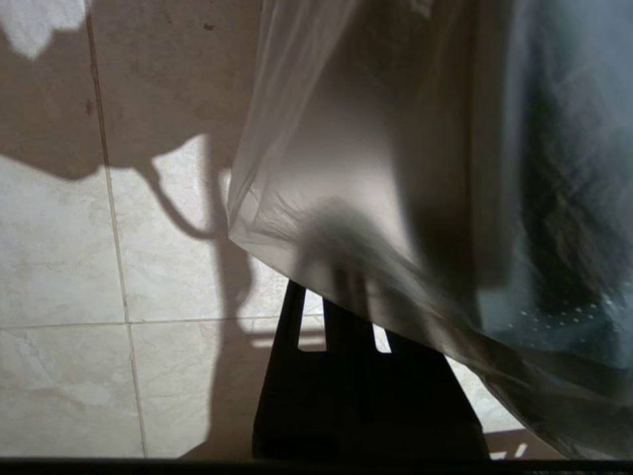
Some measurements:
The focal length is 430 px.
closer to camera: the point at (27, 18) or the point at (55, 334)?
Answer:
the point at (27, 18)
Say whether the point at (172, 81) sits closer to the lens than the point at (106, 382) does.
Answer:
yes
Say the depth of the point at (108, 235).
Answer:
344 millimetres
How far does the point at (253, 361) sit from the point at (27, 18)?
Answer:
344 millimetres
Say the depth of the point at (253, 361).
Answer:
443 millimetres
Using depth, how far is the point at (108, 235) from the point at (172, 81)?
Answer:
136 millimetres
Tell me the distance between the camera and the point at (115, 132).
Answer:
309 millimetres
